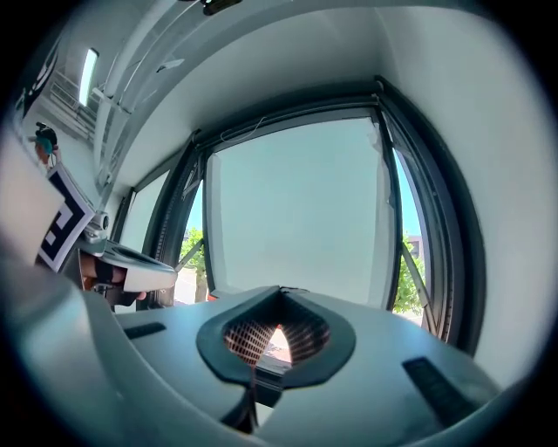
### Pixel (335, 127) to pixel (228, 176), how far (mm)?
503 mm

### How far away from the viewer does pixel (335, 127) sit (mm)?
418 mm

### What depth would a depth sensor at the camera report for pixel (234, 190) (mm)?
575 mm

